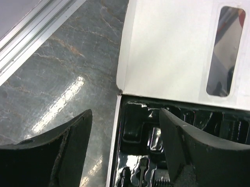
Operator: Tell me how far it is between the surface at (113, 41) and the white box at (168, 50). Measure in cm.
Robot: 11.3cm
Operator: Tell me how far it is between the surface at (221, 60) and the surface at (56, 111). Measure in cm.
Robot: 31.3cm
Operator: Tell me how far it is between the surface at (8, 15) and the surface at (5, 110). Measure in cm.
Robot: 17.6cm
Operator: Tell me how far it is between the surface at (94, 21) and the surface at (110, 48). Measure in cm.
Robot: 5.8cm
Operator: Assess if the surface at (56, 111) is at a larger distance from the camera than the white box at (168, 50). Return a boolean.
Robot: True
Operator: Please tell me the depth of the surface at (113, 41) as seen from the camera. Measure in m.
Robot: 0.303m
